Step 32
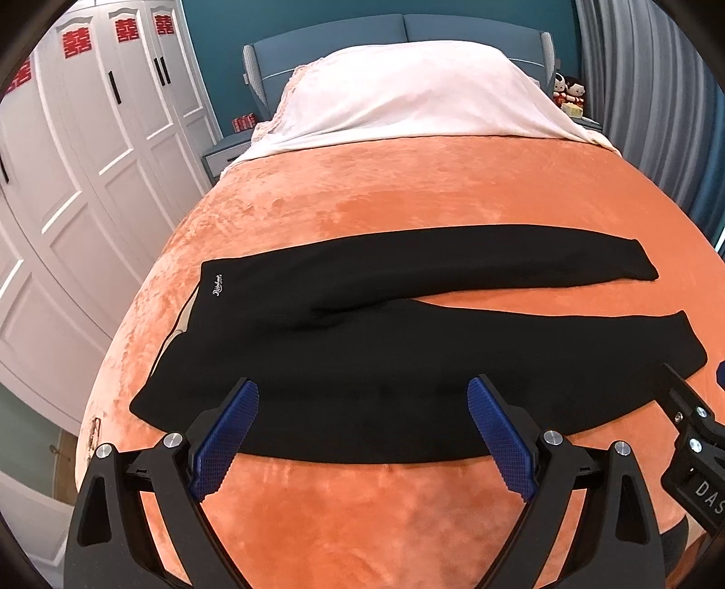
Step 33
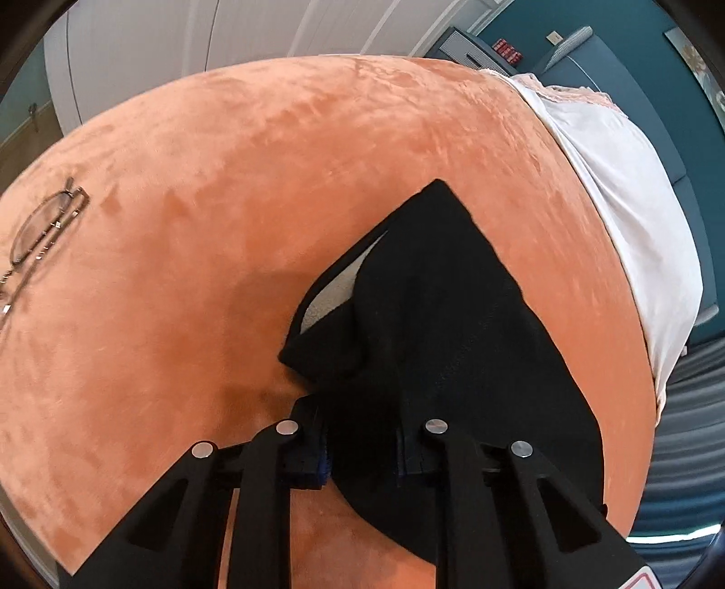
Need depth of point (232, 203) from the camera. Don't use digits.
thirteen centimetres
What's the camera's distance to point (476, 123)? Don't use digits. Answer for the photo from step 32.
seventy-nine centimetres
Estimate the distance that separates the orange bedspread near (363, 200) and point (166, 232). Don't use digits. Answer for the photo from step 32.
one hundred twenty-three centimetres
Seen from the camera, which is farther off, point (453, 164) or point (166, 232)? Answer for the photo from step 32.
point (166, 232)
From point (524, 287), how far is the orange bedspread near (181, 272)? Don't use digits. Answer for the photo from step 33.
twenty-seven centimetres
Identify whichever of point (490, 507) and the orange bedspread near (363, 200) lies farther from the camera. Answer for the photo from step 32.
the orange bedspread near (363, 200)
